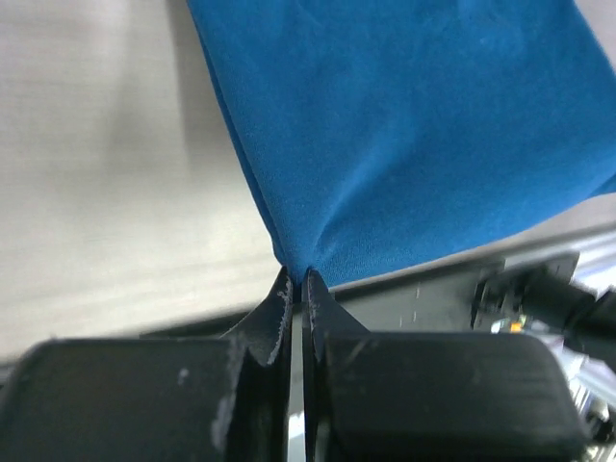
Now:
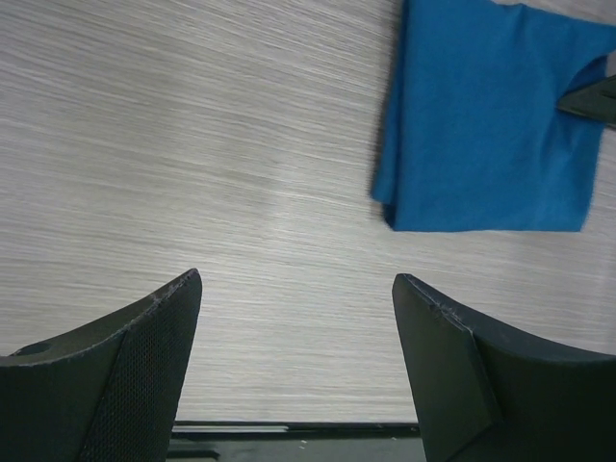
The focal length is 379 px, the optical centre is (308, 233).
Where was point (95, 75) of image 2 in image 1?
out of view
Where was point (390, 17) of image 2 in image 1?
out of view
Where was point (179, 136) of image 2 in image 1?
out of view
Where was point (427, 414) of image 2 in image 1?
on the gripper
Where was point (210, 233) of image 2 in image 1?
out of view
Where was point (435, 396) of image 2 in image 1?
on the gripper
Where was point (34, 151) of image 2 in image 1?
out of view
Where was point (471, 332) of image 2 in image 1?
on the gripper
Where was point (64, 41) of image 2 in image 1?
out of view
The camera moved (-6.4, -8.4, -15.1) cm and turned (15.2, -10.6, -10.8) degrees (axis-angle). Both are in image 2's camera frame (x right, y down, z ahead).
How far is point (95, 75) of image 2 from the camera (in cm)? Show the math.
Same point in image 1: out of view, so can't triangulate
Depth by eye ≈ 27.1 cm
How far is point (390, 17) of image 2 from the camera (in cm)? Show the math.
Same point in image 1: out of view, so can't triangulate
Depth by eye ≈ 32.3 cm
